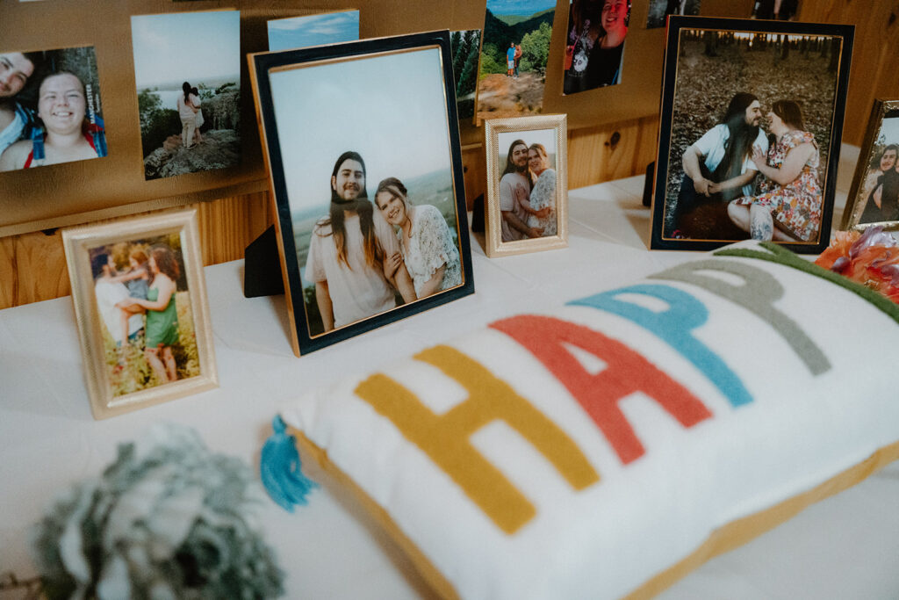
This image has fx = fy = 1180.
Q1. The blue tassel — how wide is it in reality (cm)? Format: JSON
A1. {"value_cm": 3.3}

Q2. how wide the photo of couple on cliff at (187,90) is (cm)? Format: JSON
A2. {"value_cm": 9.7}

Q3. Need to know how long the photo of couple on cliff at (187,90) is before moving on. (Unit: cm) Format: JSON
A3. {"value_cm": 15.1}

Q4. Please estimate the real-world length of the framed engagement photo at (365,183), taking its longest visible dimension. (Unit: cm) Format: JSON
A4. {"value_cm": 26.6}

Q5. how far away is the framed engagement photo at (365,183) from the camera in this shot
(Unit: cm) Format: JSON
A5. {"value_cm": 109.5}

